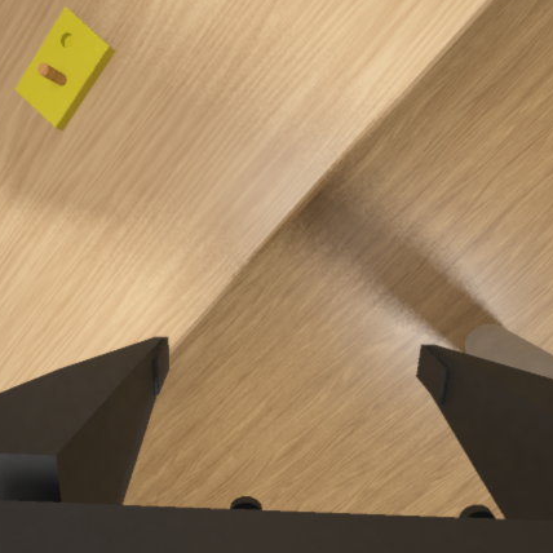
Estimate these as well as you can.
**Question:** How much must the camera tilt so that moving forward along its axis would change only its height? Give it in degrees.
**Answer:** about 10°

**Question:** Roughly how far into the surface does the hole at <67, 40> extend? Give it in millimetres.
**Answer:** about 4 millimeters

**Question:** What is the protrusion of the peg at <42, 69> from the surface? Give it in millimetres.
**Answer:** about 18 millimeters

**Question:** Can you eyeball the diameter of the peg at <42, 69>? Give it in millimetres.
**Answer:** about 8 millimeters

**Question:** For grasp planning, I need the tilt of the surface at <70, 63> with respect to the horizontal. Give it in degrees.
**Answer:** about 0°

